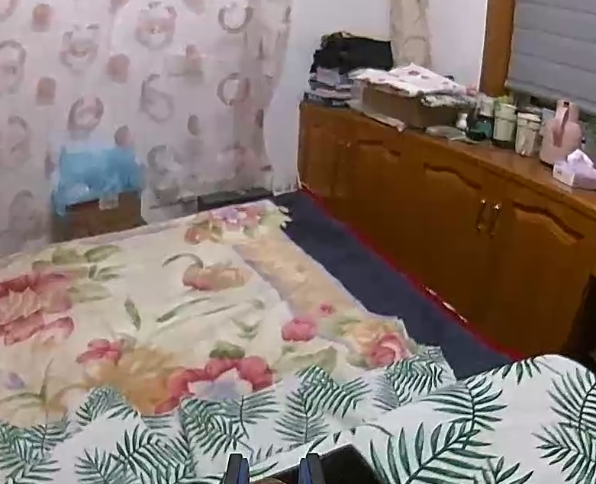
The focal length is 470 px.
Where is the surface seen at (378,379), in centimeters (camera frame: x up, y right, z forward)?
(-22.1, 13.3, 73.9)

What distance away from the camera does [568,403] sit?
353 millimetres

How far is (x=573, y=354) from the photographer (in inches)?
50.58

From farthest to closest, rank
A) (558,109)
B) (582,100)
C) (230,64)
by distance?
(230,64)
(582,100)
(558,109)

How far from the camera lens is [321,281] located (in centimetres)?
109.2

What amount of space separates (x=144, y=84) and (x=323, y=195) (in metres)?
0.964

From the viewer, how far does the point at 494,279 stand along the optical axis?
4.719ft

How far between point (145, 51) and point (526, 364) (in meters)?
1.864

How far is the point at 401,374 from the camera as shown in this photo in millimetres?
755

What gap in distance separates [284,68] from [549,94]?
1177 millimetres

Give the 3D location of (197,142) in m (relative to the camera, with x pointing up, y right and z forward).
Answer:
(0.451, -0.434, 2.026)

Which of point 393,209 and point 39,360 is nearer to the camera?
point 39,360

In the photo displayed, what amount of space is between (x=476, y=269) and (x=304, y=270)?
68.5cm

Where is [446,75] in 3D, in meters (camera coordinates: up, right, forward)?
(0.780, 0.659, 1.974)

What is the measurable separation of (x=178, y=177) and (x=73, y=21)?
84.6 centimetres

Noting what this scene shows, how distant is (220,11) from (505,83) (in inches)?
47.95

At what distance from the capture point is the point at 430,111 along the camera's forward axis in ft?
5.434

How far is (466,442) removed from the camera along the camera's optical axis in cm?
30.7

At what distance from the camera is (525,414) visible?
338 mm

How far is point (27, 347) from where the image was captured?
79.7cm

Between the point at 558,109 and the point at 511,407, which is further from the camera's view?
the point at 558,109

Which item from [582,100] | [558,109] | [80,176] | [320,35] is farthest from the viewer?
[320,35]
